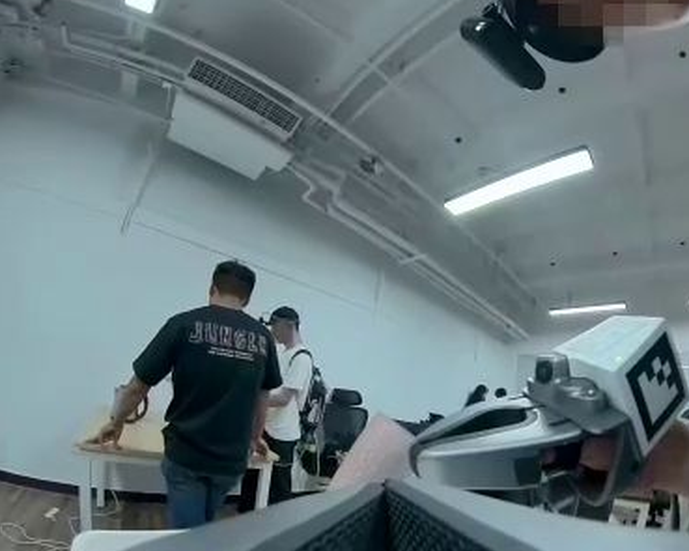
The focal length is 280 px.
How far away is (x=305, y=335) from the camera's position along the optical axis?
2.79 m

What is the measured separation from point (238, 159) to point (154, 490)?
2827 mm

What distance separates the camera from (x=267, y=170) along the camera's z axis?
3.00 metres

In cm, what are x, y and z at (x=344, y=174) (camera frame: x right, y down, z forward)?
(-1.1, -96.5, 273.5)

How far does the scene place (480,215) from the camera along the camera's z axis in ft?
12.20

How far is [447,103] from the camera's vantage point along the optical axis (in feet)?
7.82

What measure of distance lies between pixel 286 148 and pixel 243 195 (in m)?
0.70

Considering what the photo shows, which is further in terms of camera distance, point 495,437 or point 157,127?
point 157,127

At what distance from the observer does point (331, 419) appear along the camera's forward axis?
2536mm

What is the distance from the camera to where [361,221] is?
2939 mm

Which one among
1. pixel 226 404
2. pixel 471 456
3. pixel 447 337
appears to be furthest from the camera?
pixel 447 337

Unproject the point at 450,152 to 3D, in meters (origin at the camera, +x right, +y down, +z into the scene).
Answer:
(1.088, -1.358, 2.888)

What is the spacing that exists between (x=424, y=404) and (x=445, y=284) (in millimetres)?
1708

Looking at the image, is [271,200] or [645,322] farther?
[271,200]

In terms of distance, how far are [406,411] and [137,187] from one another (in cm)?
375.7

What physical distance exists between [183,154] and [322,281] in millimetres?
1835

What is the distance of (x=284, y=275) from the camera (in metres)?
2.84

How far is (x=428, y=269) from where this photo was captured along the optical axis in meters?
3.57

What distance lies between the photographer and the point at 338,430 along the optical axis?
251.3cm

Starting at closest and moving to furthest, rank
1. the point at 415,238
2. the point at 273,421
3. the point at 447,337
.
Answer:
the point at 273,421 → the point at 415,238 → the point at 447,337

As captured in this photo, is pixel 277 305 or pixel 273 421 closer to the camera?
pixel 273 421

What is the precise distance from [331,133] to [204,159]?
48.01 inches

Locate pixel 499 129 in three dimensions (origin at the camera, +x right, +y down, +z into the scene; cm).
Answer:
(142.7, -148.0, 245.8)
